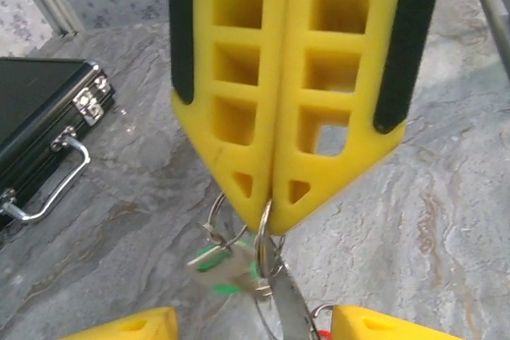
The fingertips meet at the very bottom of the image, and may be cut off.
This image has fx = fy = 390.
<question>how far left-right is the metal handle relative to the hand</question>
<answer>244 millimeters to the left</answer>
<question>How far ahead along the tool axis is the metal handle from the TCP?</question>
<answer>260 millimeters</answer>
